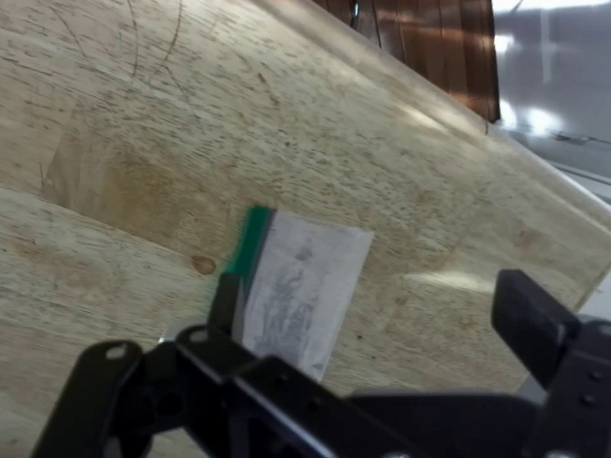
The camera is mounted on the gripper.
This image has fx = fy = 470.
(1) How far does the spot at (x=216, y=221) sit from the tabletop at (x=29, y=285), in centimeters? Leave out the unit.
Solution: 12.3
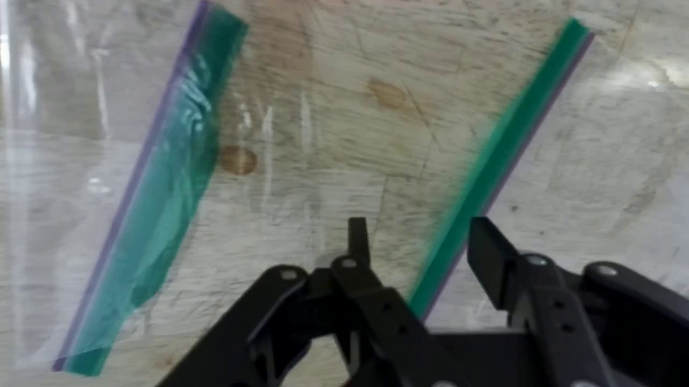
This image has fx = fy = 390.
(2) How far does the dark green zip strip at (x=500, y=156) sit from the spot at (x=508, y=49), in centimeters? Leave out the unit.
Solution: 4.8
